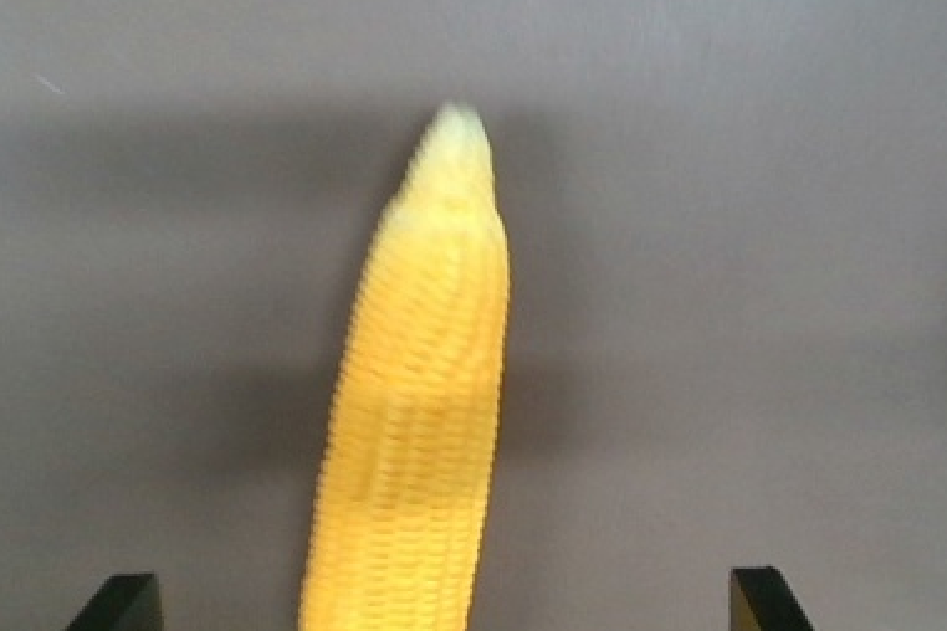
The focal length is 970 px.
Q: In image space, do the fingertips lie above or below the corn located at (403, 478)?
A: below
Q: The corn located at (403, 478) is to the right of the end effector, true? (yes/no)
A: no
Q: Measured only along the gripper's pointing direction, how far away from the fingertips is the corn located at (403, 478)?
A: 3.9in
